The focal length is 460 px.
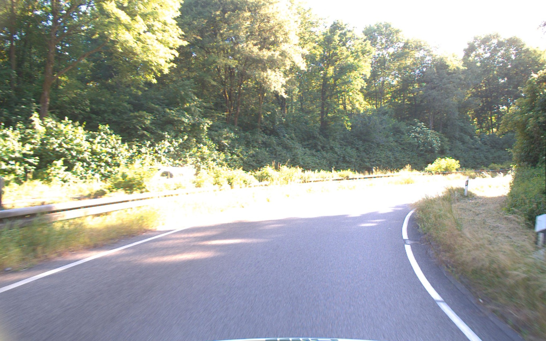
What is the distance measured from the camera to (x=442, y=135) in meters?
64.5

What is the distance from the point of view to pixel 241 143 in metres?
39.6

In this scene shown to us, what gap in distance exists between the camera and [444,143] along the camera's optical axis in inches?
2543

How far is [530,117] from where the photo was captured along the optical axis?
80.1 ft

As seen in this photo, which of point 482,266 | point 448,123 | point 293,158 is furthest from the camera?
point 448,123

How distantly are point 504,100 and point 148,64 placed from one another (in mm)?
69453

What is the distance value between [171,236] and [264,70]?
3137 cm

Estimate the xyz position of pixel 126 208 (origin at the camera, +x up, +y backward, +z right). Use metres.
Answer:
(-0.92, -10.84, -3.56)

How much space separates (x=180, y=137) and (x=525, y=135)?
21809mm

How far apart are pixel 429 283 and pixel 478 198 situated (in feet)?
59.3

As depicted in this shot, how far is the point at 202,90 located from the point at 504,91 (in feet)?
183

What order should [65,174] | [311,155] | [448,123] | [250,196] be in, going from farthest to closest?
1. [448,123]
2. [311,155]
3. [65,174]
4. [250,196]

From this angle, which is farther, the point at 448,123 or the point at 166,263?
the point at 448,123

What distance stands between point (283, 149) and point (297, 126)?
589 centimetres

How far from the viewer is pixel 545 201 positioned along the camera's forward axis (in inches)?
535

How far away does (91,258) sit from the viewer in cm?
717

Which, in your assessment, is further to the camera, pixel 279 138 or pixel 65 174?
pixel 279 138

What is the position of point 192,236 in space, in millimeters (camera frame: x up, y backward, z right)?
(-1392, -9714, -1788)

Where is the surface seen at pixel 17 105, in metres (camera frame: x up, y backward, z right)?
(3.69, -28.38, -16.10)

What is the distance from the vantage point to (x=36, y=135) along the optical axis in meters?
24.3

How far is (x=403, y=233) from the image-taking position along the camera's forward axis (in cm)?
1133

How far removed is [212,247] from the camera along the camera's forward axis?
8453 millimetres

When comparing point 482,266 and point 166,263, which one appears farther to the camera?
point 166,263
